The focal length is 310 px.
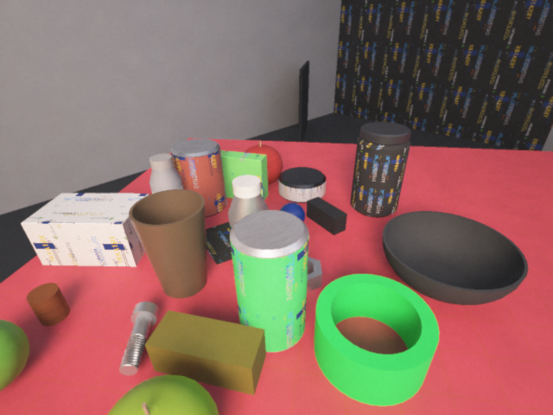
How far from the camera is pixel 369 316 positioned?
324 mm

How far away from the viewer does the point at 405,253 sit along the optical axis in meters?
0.399

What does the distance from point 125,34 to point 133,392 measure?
8.885 ft

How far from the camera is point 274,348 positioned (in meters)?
0.286

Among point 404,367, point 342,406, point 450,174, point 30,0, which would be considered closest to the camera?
point 404,367

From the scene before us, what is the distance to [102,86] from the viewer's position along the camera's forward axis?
2.297 metres

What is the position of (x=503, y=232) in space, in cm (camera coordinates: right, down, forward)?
(33.0, 3.6, 45.1)

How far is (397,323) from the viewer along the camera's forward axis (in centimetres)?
30.6

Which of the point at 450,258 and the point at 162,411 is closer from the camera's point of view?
the point at 162,411

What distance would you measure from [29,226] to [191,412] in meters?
0.327

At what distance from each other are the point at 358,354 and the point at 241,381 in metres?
0.097

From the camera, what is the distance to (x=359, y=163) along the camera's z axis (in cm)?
46.3

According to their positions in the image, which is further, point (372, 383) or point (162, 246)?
point (162, 246)

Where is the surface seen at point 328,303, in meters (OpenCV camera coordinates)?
(0.048, 0.087, 0.282)

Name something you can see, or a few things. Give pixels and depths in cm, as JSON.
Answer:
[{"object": "can", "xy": [201, 171], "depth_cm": 45.8}, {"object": "block", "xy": [208, 351], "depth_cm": 25.4}]

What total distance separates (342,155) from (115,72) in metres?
2.284

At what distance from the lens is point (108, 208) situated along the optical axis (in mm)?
399

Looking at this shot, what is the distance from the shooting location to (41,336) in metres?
0.314
